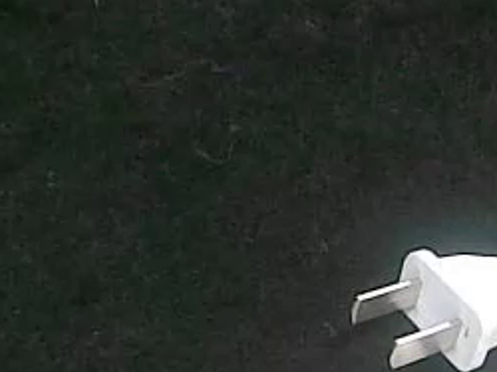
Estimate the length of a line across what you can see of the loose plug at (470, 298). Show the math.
Physical size: about 2.1 cm
Opposite edges: (468, 371), (472, 255)
Apparent size = sqrt((472 - 468)^2 + (371 - 255)^2) = 116 px
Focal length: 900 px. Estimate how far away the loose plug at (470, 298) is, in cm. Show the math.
Depth = focal length * physical size / apparent size = 900 * 2.1 / 116 = 16.3 cm
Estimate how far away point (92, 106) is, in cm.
15.5
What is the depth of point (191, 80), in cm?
16.1
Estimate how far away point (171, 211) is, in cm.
15.8
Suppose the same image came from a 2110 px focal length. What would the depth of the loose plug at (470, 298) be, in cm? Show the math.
Depth = focal length * physical size / apparent size = 2110 * 2.1 / 116 = 38.2 cm
